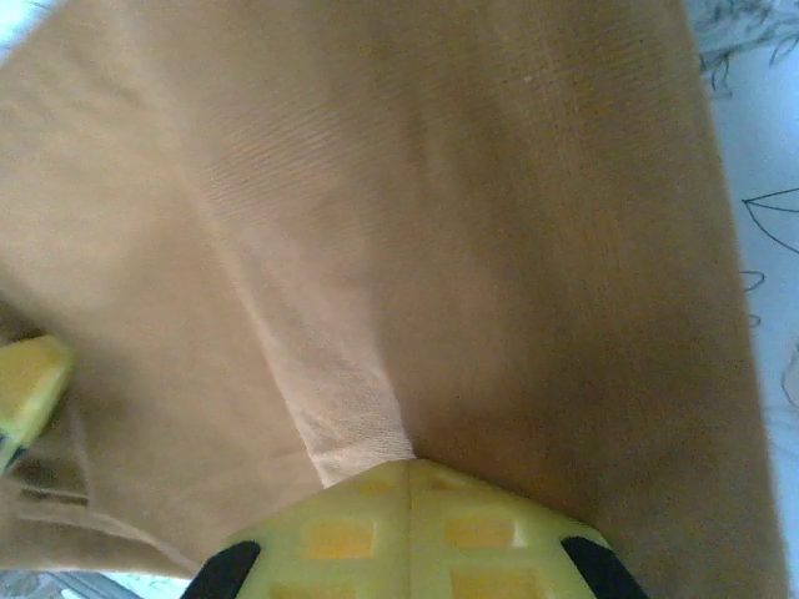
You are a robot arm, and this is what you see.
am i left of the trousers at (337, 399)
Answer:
Nope.
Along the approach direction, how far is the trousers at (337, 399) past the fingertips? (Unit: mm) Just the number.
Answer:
36
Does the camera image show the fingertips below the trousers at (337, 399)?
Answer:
Yep.
